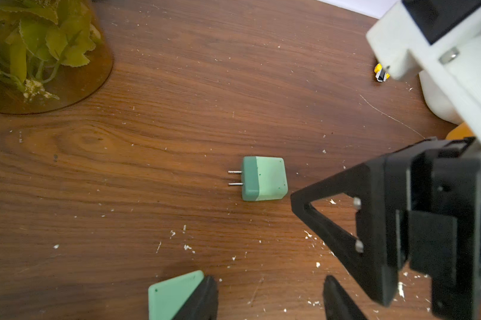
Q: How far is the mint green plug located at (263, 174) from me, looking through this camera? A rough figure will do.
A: The camera is 21 cm from the mint green plug located at (263, 174).
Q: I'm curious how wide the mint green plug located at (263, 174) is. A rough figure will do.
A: 5 cm wide.
